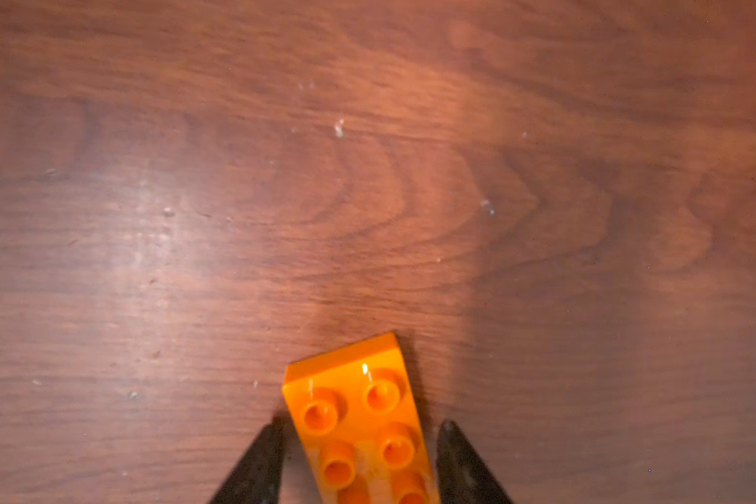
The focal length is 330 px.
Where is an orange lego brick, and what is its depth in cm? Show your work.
Position in the image: (347, 388)
Endpoints: (314, 475), (424, 440)
Size in pixels = sqrt((424 - 314)**2 + (475 - 440)**2) = 115 px
Actual size ~ 2.9 cm
Distance from the camera = focal length * actual size / size in pixels = 330 * 2.9 / 115 = 8.3 cm
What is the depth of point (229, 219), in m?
0.082
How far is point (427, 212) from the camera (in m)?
0.087
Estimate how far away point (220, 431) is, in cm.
9.4
